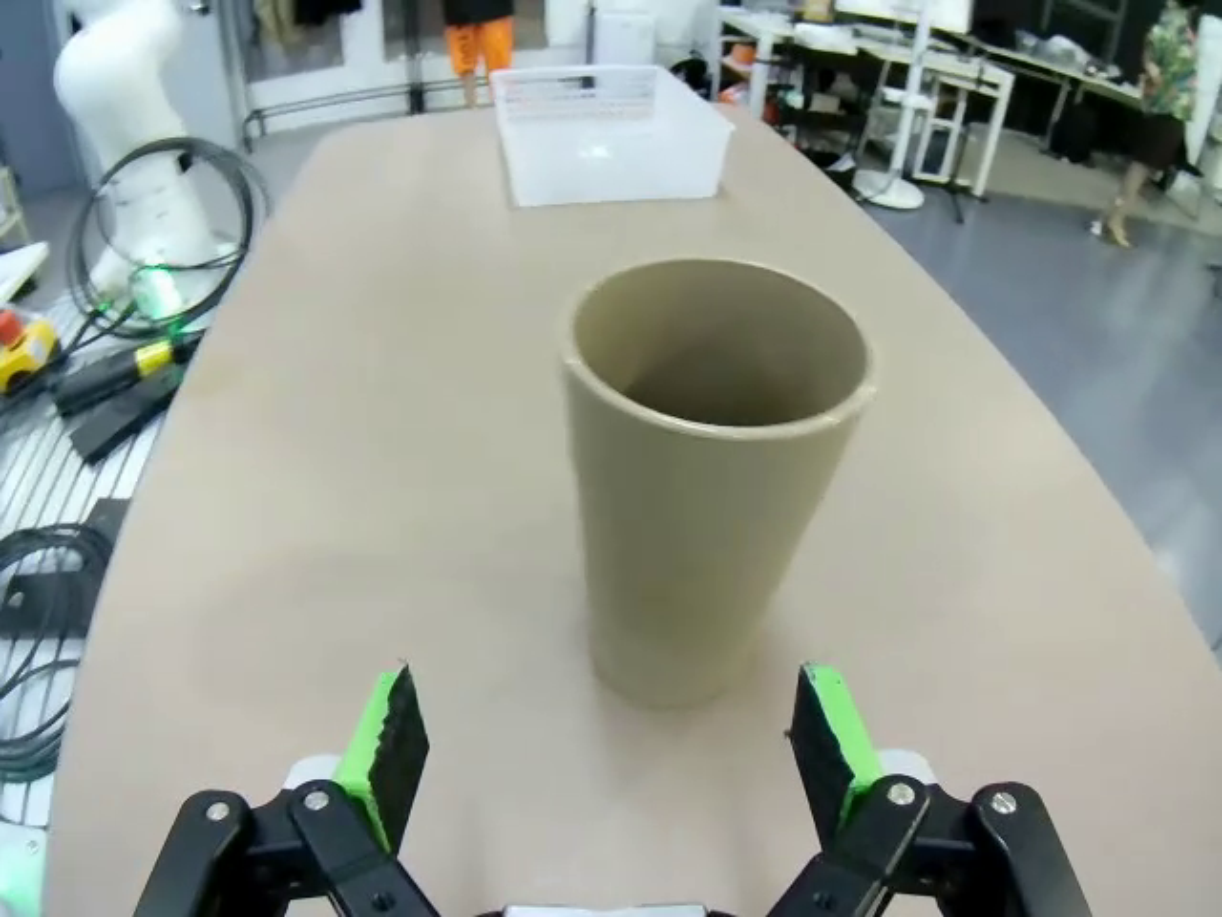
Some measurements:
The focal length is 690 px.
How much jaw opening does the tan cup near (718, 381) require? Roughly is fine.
7 cm
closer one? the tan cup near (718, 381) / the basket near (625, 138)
the tan cup
